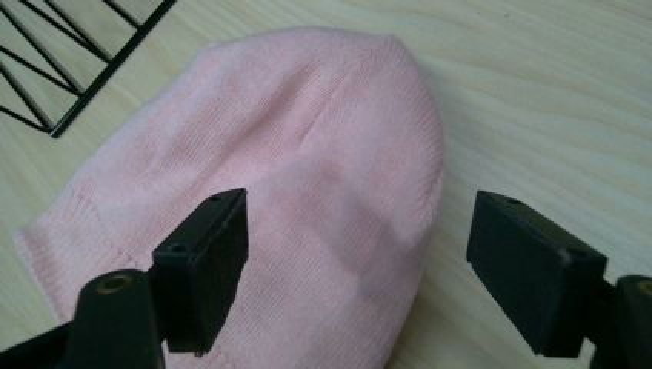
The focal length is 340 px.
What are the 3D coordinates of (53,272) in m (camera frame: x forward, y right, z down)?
(0.175, -0.143, 0.047)

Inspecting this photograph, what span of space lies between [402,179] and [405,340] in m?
0.075

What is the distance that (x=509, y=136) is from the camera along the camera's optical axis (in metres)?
0.160

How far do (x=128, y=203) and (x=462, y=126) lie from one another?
0.572 feet

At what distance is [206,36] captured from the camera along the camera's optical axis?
0.705 feet

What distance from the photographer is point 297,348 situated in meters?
0.142

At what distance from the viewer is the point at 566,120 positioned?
0.155 meters

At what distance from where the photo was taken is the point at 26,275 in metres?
0.211

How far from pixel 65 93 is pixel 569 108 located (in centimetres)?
31.3

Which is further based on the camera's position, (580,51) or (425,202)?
(580,51)

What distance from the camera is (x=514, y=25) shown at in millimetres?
168

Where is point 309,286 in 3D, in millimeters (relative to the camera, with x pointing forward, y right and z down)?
(146, -7, 45)

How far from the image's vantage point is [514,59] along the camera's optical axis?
0.165m

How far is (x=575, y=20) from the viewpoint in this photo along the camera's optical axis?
6.31 inches

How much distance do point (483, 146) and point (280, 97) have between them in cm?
10.0

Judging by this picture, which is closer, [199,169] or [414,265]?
[414,265]

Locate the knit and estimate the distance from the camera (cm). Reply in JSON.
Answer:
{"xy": [308, 176], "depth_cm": 15.5}

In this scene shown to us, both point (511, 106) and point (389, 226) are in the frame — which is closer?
point (389, 226)
